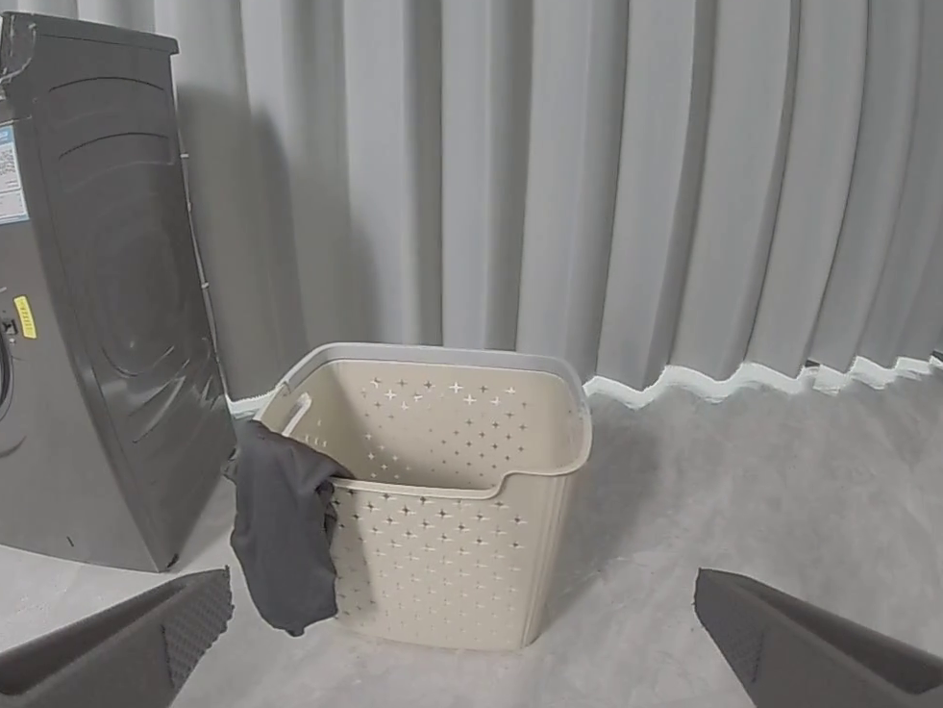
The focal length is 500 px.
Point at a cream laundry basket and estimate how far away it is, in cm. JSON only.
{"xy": [454, 513], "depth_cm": 51.8}
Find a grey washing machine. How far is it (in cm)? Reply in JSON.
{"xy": [30, 300], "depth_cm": 51.0}
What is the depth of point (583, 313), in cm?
118.0
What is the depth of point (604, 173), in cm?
105.5
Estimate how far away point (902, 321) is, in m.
1.174
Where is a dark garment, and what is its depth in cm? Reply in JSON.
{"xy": [283, 524], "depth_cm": 50.3}
